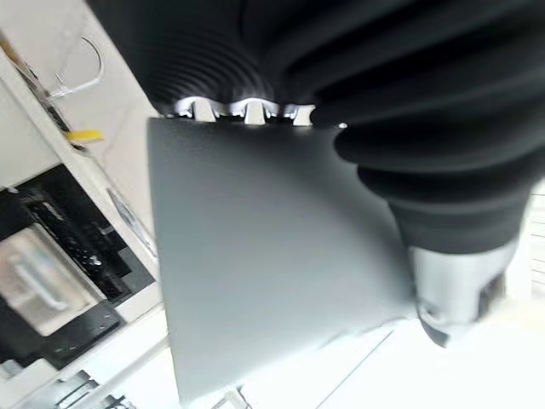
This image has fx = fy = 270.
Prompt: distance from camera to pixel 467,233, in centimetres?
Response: 6.2 centimetres

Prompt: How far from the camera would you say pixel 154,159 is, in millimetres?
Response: 77 millimetres

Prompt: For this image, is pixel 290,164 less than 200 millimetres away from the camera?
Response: Yes

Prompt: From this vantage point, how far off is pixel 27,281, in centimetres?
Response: 74.5 centimetres

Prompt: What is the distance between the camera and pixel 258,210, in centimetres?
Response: 8.0 centimetres

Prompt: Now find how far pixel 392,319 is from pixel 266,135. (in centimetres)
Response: 7.4 centimetres

